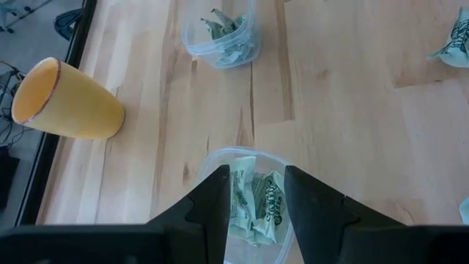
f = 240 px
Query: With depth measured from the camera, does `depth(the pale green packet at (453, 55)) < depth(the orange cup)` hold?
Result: yes
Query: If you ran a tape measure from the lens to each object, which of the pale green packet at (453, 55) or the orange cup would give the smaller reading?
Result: the pale green packet
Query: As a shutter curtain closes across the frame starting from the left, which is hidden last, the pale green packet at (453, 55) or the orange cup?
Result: the pale green packet
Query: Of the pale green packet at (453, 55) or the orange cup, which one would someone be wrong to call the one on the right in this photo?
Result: the orange cup
